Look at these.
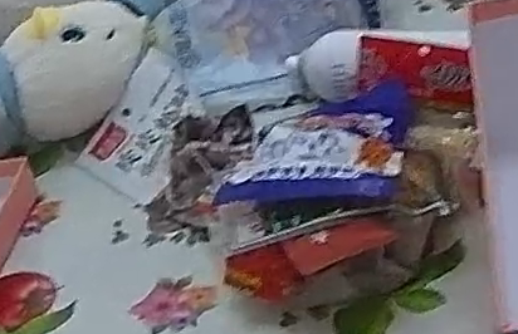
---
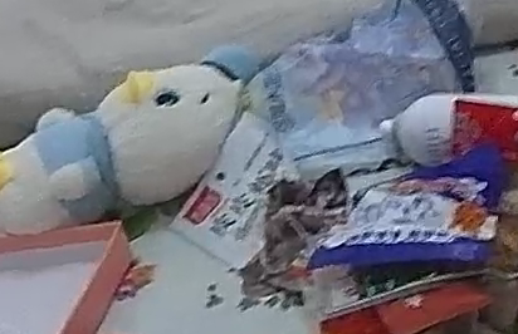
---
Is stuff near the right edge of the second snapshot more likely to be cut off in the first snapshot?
no
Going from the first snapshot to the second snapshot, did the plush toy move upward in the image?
no
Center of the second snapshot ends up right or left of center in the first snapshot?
left
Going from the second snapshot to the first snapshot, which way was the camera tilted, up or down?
down
